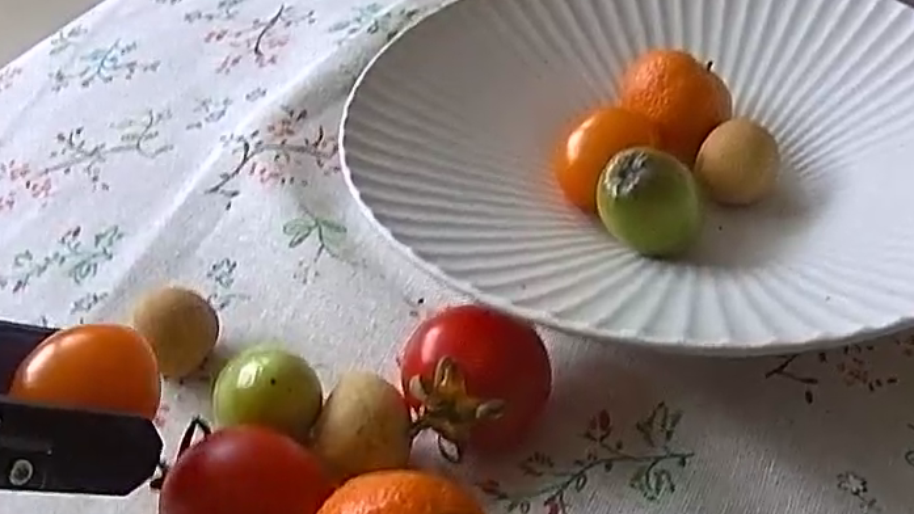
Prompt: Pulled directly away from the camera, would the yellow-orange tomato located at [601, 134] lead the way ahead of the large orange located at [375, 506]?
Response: yes

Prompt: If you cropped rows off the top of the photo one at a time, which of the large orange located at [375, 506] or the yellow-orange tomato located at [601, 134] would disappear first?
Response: the yellow-orange tomato

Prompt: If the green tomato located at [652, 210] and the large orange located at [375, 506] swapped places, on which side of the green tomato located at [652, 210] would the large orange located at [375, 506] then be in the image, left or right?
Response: right

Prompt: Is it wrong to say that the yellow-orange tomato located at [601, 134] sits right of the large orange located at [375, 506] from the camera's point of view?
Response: no

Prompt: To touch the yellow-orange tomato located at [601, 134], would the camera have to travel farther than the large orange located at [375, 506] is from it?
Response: yes

